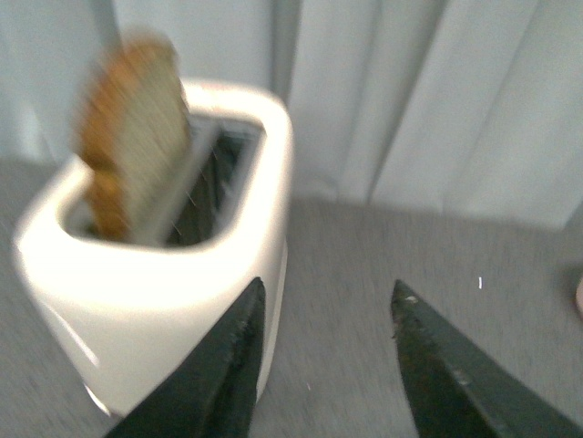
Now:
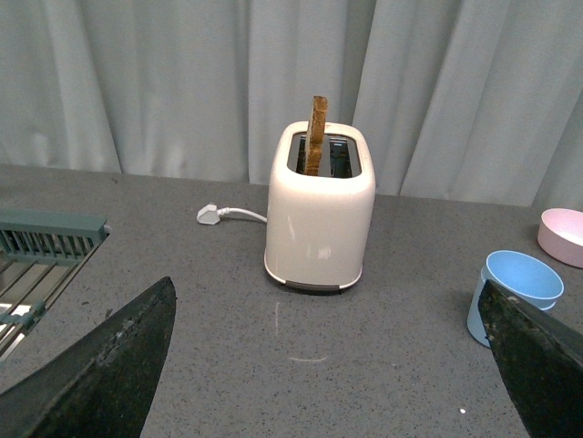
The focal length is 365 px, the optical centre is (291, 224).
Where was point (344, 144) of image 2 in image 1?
[243, 140]
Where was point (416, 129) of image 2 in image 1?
[398, 106]
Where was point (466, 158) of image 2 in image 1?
[475, 156]
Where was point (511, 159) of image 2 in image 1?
[546, 161]
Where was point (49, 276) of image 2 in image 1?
out of view
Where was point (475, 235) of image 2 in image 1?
[478, 285]
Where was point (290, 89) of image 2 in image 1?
[184, 29]
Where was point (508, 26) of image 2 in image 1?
out of view
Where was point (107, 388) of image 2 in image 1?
on the gripper
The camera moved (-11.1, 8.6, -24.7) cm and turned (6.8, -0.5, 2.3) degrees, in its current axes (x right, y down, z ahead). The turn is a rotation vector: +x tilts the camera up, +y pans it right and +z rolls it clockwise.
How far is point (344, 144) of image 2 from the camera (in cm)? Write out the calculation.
In image 1: (243, 140)
Lens distortion: small
With the camera's turn undone = (243, 140) rotated by (-6.8, 0.5, -2.3) degrees = (245, 187)
Shift in x = 245 - 344 = -99 px
Pixels from centre = 245 - 291 = -46 px
Depth = (focal length * move right - pixels from centre * move ahead) / shift = (365 * (-11.1) - (-46) * (-24.7)) / (-99) = (-4051.5 - 1136.2) / (-99) = -5187.7 / (-99) = 52.4 cm
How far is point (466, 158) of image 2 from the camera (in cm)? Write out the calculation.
In image 1: (475, 156)
Lens distortion: small
With the camera's turn undone = (475, 156) rotated by (-6.8, 0.5, -2.3) degrees = (474, 193)
Shift in y = 193 - 158 = 35 px
Pixels from centre = 193 - 224 = -31 px
Depth = (focal length * move down - pixels from centre * move ahead) / shift = (365 * 8.6 - (-31) * (-24.7)) / 35 = (3139 - 765.7) / 35 = 2373.3 / 35 = 67.8 cm
